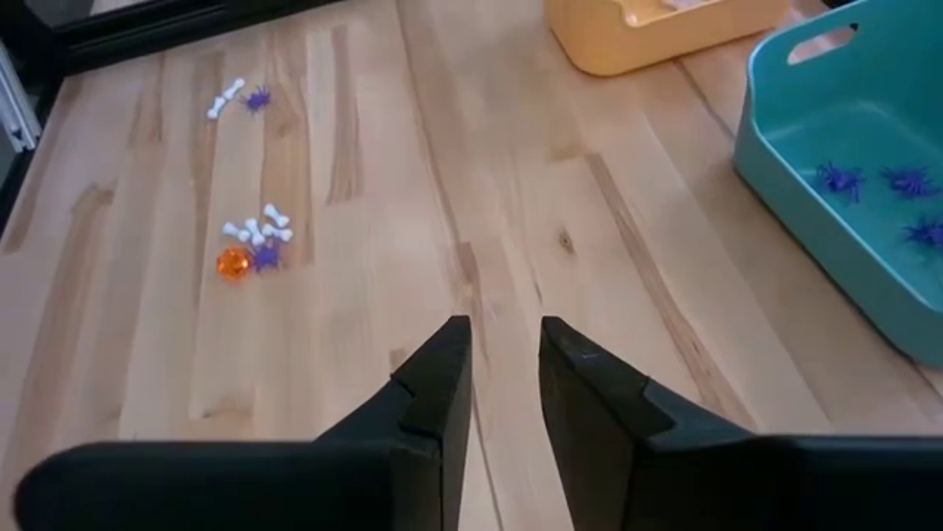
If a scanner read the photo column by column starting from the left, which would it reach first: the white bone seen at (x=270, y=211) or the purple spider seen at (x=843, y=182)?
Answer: the white bone
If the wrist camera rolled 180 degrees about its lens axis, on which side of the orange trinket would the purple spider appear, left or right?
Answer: left
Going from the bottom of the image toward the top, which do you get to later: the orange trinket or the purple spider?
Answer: the purple spider
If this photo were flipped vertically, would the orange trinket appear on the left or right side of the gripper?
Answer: left
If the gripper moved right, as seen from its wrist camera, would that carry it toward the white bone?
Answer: no
